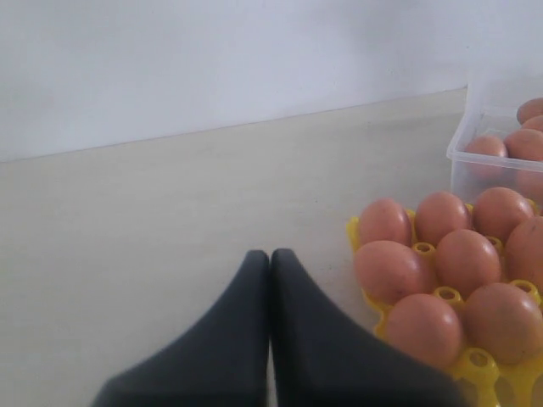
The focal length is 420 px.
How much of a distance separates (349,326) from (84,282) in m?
0.395

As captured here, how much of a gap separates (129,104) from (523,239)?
561 mm

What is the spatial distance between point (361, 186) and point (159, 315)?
25.4 cm

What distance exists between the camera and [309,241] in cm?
40.7

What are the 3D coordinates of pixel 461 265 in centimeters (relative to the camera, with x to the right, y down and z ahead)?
(12.2, 5.2, 26.9)

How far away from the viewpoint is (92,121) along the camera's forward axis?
0.662 meters

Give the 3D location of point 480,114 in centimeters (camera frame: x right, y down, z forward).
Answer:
(24.8, -8.3, 49.7)

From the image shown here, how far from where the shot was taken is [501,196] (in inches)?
12.32

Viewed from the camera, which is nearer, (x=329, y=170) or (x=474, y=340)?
(x=474, y=340)

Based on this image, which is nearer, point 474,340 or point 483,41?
point 474,340

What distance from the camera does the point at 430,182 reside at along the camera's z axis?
1.513 feet

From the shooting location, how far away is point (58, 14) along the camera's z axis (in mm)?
570

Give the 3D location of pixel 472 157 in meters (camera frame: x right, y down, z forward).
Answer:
(0.175, -0.024, 0.365)

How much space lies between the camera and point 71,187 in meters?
0.584

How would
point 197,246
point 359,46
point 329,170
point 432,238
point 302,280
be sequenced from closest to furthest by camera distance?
1. point 302,280
2. point 432,238
3. point 197,246
4. point 329,170
5. point 359,46

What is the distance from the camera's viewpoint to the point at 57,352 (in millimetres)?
343

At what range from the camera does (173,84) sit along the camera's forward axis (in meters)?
0.641

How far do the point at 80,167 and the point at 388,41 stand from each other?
502mm

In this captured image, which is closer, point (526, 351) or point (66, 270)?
point (526, 351)

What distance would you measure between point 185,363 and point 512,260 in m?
0.279

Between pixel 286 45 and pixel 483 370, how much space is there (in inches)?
20.04

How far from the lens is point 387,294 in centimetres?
27.4

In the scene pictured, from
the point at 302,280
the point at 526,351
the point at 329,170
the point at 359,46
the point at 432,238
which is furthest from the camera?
the point at 359,46
